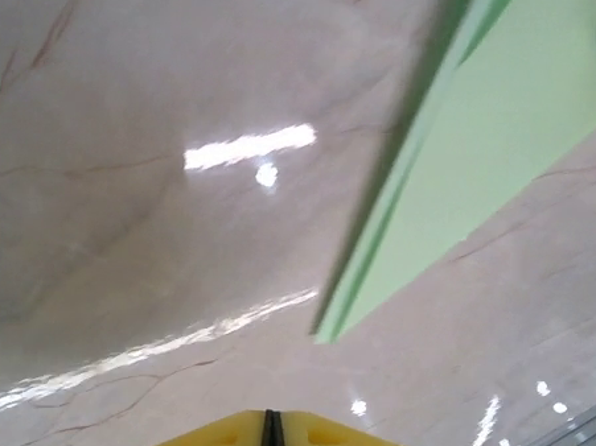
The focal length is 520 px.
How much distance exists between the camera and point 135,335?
9.6 centimetres

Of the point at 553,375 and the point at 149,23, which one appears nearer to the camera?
the point at 149,23

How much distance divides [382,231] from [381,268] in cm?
1.1

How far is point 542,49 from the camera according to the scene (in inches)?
4.43

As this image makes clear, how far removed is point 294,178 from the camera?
0.096m

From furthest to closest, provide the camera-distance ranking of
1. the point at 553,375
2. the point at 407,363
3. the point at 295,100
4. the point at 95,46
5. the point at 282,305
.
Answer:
the point at 553,375, the point at 407,363, the point at 282,305, the point at 295,100, the point at 95,46

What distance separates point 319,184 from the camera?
10.0cm

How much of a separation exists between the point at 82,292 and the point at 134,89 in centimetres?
3.6

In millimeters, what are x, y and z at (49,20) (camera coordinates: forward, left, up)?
(63, 31, 25)

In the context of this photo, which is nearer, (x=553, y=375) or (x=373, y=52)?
(x=373, y=52)

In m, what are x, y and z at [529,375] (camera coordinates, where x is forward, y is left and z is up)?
(0.214, -0.094, -0.063)

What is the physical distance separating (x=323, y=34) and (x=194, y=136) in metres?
0.026

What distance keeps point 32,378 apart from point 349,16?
3.25 inches

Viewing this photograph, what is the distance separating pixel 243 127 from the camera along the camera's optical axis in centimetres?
8.5

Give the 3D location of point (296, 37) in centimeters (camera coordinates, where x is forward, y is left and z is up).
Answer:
(8.2, 0.0, 2.9)

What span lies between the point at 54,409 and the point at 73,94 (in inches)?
2.43

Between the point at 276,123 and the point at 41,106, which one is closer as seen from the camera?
the point at 41,106

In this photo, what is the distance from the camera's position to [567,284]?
0.185 m

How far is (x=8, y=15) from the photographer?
6.0 cm

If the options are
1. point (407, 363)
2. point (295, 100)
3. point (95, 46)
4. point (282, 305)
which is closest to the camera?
point (95, 46)

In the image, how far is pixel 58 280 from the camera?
0.082 meters

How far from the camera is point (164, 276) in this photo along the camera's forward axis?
0.093 m
